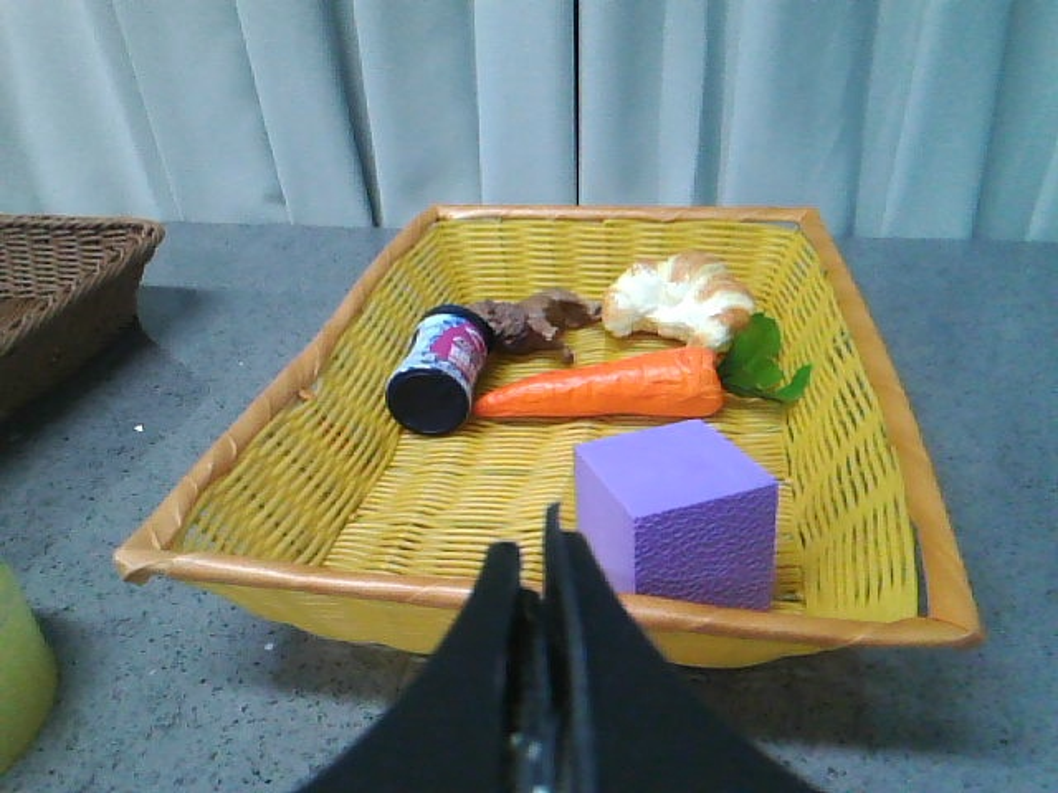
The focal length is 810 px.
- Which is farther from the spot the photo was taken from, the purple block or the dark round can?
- the dark round can
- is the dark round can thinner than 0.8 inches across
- no
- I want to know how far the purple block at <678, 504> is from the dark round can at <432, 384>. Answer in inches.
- 7 inches
